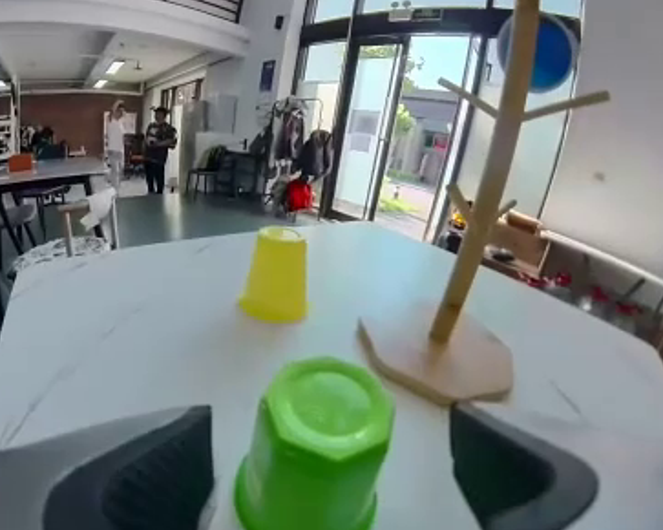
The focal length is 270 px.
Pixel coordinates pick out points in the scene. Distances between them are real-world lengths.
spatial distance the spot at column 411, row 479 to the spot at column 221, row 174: 470 centimeters
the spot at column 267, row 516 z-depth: 8 centimeters
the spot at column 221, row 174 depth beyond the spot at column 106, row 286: 391 centimeters
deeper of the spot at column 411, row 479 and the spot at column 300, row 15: the spot at column 300, row 15
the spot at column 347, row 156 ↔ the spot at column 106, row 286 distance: 359 centimeters
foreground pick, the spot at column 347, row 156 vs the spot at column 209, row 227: the spot at column 209, row 227
